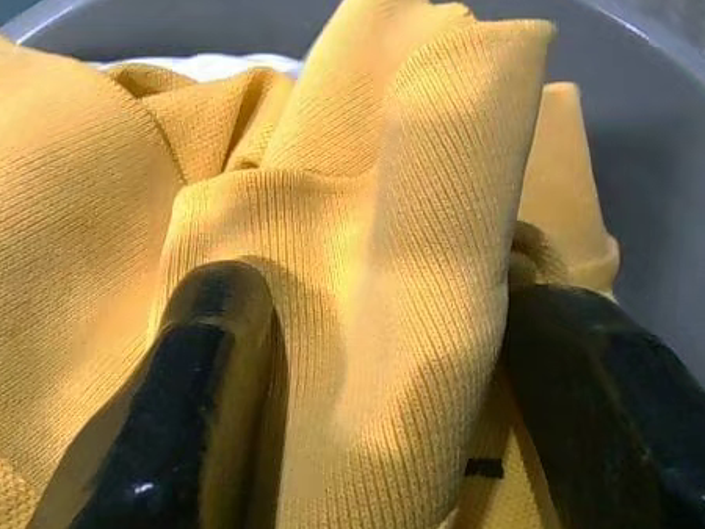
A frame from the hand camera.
> In terms of distance to the camera, which is greater: the spot at column 441, row 226 or the spot at column 113, row 100?
That's the spot at column 113, row 100.
> Judging by depth only, is the spot at column 422, row 27 nearer to the viewer than the spot at column 400, row 406? Answer yes or no.
no
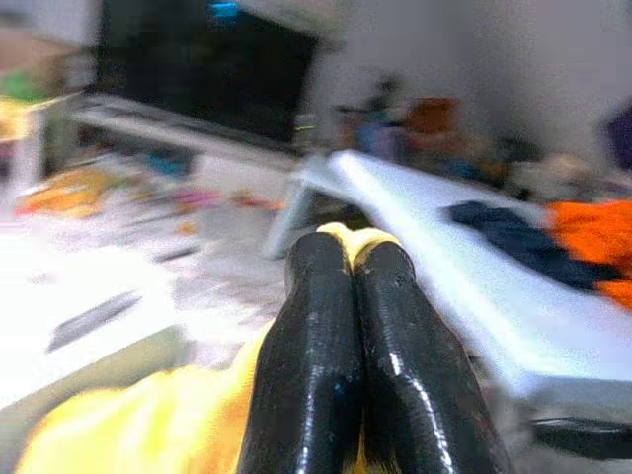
> In terms of distance to the camera, which is greater: the spot at column 103, row 413 or the spot at column 38, row 348?
That's the spot at column 38, row 348.
> Judging by depth only, is the spot at column 479, row 238 nearer to the viewer than the spot at column 294, row 264? Answer yes or no.
no
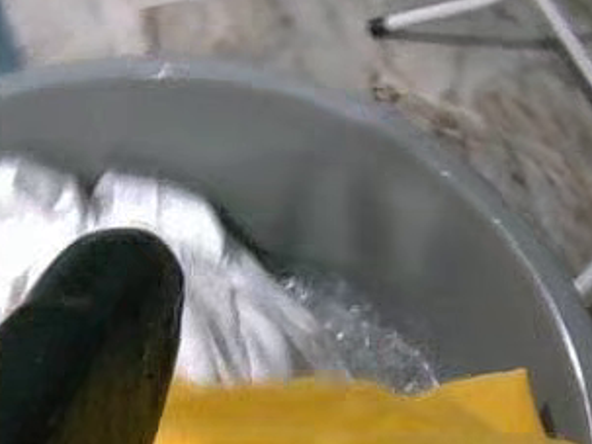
> In terms of distance to the camera, which is greater: the spot at column 104, row 28 or the spot at column 546, row 313?
That's the spot at column 104, row 28.
> Judging by depth only, is the spot at column 219, row 441 nearer to the viewer than the spot at column 243, row 104? Answer yes or no.
yes
